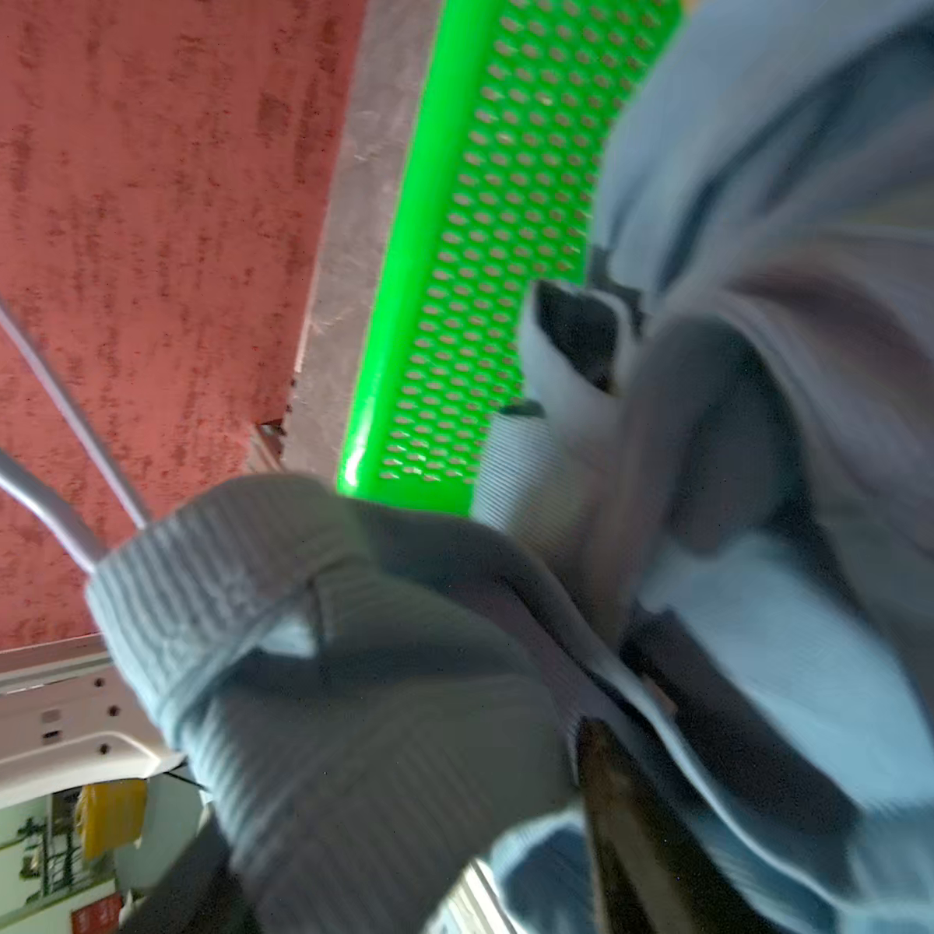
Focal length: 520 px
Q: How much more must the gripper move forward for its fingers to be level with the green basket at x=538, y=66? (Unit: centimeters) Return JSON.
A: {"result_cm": 18.3}
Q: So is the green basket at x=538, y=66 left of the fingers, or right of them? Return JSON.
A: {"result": "right"}
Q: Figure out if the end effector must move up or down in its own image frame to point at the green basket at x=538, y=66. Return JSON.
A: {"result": "up"}
